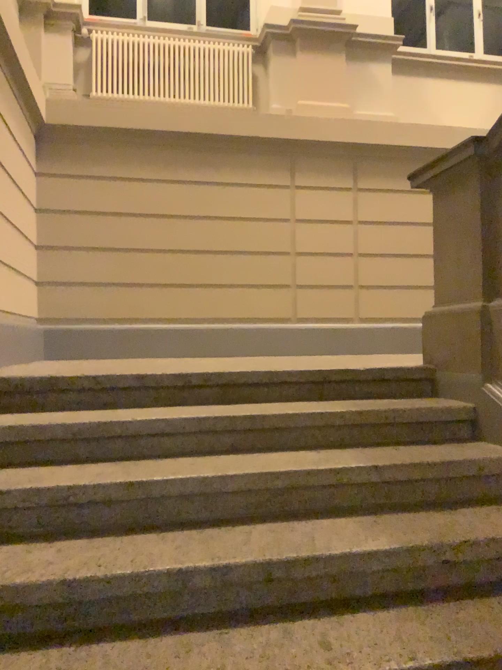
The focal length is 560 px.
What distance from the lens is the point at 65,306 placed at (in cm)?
462

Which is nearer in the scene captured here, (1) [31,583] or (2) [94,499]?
(1) [31,583]

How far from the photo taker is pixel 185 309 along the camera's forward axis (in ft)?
16.1

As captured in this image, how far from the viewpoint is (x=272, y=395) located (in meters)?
2.45

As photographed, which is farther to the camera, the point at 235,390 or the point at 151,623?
the point at 235,390

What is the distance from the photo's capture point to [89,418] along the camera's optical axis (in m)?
2.12

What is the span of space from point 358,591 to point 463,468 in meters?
0.69

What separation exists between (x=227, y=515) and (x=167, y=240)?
11.1 feet

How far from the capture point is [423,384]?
2.66 m

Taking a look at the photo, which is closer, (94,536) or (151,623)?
(151,623)

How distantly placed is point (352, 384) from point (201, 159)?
3.08 m

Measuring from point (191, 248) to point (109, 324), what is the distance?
963 mm

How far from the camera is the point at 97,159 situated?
4773 mm

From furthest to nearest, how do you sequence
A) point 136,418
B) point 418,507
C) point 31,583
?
point 136,418 → point 418,507 → point 31,583

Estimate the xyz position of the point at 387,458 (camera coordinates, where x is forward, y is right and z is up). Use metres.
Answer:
(1.99, 0.49, -0.46)

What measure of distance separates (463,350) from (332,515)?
1.07 meters

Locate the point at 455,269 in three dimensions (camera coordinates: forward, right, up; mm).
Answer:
(2578, 945, 267)

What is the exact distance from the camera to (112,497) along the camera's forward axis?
5.87ft

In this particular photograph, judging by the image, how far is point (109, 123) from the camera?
15.7ft

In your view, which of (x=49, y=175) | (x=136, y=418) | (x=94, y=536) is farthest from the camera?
(x=49, y=175)

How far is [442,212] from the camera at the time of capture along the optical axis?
2.61 meters

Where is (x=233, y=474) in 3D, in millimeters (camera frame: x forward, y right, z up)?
(1878, -58, -490)

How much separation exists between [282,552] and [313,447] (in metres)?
0.65
